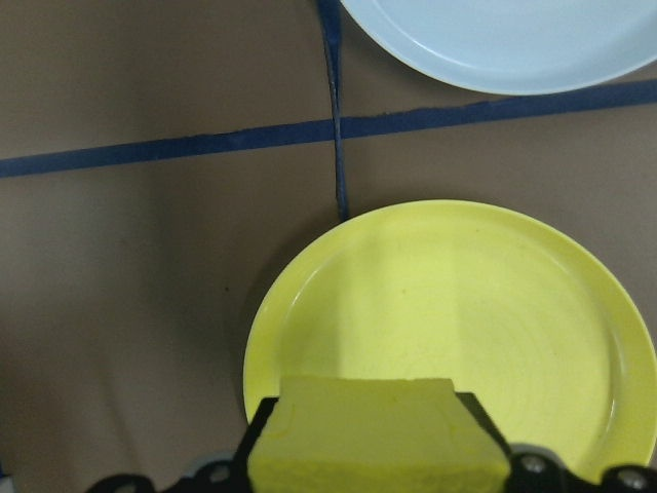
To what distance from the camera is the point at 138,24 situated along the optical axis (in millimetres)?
240

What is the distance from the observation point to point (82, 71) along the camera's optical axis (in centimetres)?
25.0

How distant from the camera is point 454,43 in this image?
0.211 meters

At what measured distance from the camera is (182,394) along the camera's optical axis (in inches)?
10.64

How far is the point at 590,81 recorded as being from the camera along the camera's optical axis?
0.645ft

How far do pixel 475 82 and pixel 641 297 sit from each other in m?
0.126

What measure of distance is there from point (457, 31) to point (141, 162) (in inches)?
6.70

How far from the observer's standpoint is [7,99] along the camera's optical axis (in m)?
0.261

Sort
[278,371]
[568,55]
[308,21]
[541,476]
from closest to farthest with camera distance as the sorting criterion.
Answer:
1. [541,476]
2. [568,55]
3. [308,21]
4. [278,371]

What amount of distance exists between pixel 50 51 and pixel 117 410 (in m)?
0.204

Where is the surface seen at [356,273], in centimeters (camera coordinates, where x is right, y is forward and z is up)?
(1.2, 23.8, -1.4)

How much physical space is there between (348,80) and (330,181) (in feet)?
0.159

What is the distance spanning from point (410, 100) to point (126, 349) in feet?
0.677

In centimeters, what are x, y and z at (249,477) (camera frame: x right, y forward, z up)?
(-1.9, 11.0, -5.3)

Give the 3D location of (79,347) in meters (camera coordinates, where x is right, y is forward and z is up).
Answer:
(-0.148, 0.277, -0.060)

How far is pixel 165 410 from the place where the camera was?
27.4 cm

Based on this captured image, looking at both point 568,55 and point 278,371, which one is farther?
point 278,371

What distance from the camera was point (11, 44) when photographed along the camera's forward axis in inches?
10.04

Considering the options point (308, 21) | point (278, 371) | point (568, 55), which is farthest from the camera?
point (278, 371)

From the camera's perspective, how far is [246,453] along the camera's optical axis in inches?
4.58

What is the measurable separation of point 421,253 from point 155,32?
173mm

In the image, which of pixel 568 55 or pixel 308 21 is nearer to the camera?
pixel 568 55

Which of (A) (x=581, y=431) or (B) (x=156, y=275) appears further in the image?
(B) (x=156, y=275)
